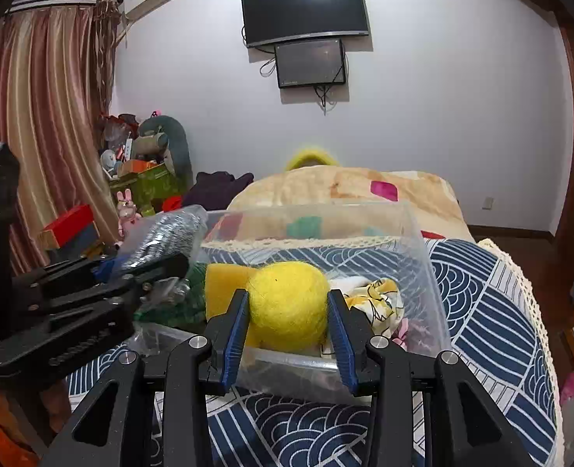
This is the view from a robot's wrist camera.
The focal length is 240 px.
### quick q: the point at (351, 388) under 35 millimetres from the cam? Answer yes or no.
No

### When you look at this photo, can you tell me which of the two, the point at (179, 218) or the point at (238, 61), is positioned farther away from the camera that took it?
The point at (238, 61)

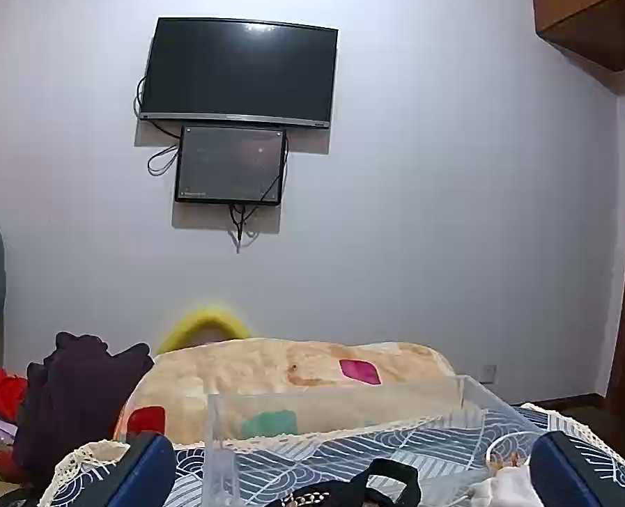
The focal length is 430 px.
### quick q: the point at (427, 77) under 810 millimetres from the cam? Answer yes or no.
No

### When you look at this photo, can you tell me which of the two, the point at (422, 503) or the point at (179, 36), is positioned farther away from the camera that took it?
The point at (179, 36)

